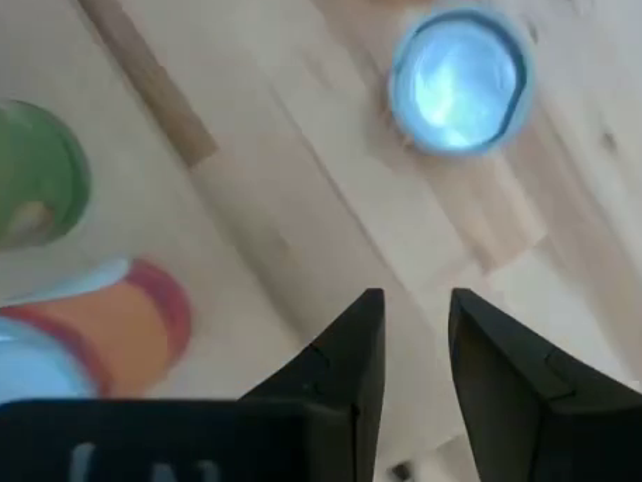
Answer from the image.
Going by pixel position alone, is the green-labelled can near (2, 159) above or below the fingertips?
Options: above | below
above
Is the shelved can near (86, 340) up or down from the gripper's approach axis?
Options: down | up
down
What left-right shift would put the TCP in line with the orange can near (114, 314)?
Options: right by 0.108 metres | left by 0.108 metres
left by 0.108 metres
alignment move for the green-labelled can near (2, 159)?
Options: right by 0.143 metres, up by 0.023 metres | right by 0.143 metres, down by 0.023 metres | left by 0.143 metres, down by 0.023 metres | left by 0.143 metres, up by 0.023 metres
left by 0.143 metres, up by 0.023 metres
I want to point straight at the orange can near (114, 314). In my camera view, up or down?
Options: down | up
down
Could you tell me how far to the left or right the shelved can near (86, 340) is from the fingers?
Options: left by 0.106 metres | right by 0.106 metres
left by 0.106 metres
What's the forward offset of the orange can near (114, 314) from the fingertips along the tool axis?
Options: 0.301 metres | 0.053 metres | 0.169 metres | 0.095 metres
0.053 metres
